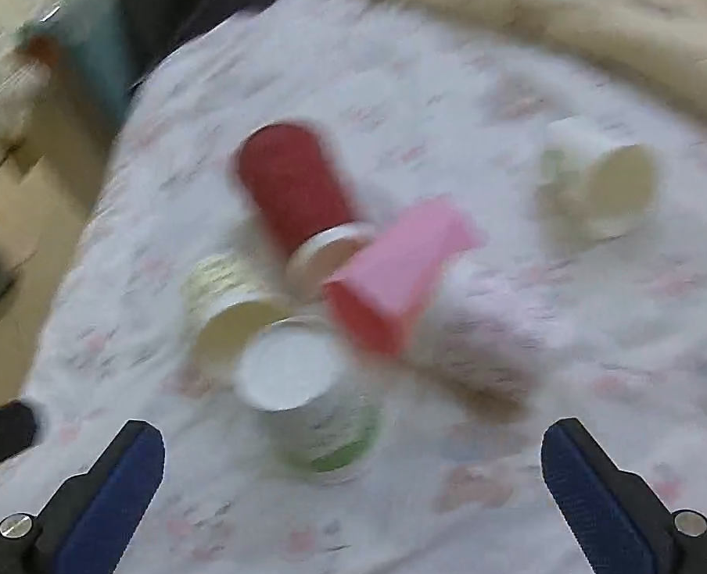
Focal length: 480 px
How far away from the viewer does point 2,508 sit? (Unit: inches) 10.3 in
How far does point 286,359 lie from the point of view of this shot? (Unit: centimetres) 22.7 cm
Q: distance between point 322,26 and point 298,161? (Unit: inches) 16.3 in
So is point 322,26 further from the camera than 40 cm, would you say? yep
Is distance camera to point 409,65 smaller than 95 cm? yep
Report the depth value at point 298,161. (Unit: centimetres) 34.5 cm
